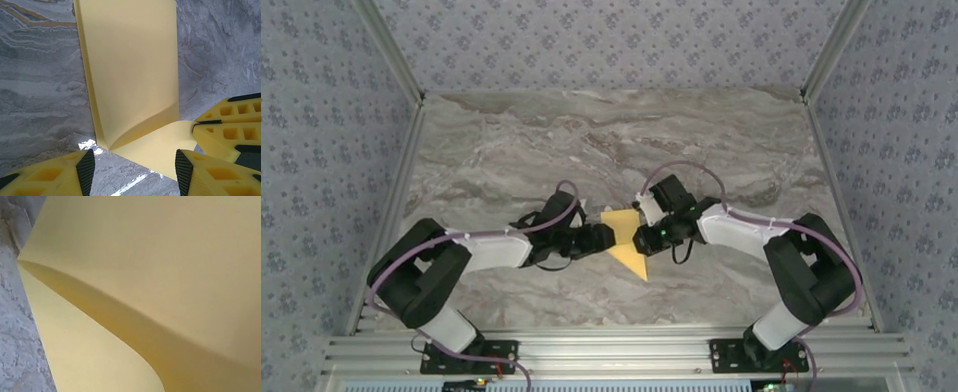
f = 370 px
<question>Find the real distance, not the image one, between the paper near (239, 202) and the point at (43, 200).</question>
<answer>0.073 m</answer>
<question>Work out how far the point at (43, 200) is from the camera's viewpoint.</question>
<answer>0.140 m</answer>
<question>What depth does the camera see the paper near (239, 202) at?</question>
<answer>0.106 m</answer>
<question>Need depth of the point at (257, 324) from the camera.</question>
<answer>0.104 m</answer>
